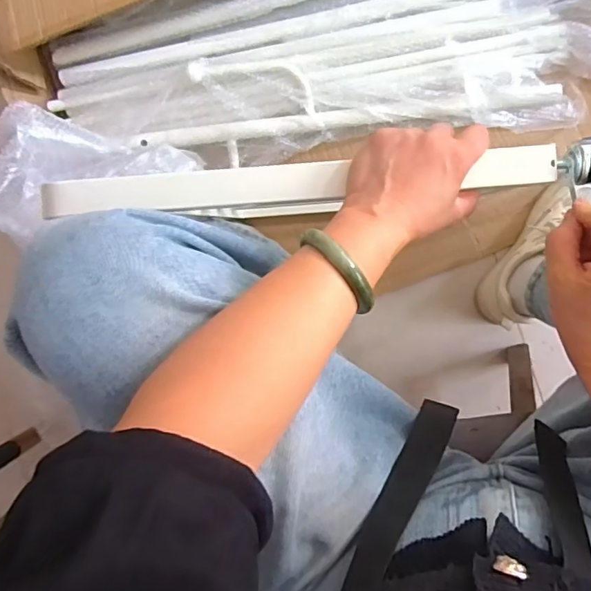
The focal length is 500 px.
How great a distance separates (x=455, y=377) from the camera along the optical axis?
2.484ft

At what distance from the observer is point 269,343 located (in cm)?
28.8

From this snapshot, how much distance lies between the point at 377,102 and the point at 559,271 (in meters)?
0.44

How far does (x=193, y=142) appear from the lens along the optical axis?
0.74 m

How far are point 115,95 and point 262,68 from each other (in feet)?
0.74

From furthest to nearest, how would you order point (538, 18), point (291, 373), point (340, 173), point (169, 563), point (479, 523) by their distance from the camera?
1. point (538, 18)
2. point (340, 173)
3. point (479, 523)
4. point (291, 373)
5. point (169, 563)

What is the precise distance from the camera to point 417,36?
0.65 metres

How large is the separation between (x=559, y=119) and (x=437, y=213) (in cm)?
43.1

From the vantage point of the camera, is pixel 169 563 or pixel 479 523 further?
pixel 479 523

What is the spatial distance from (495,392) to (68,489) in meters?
0.64

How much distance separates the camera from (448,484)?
38.4cm

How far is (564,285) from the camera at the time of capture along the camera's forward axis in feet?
1.10

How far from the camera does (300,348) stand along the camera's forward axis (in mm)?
296

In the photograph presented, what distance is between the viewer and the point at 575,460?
387 mm

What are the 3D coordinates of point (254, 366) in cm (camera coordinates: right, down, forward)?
(-2.1, 3.6, 27.9)

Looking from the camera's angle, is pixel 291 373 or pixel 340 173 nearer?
pixel 291 373

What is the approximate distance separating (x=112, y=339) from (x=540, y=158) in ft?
1.07

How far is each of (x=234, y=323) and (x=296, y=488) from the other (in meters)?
0.13

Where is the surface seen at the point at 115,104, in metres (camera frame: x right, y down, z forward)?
(-0.254, -0.275, 0.724)

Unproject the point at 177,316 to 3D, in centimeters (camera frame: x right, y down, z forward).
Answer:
(-6.9, 1.1, 31.8)

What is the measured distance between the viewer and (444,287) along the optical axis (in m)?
0.75

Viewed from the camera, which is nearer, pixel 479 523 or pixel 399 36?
pixel 479 523

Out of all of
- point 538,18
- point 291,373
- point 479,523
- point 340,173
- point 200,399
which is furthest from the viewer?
point 538,18
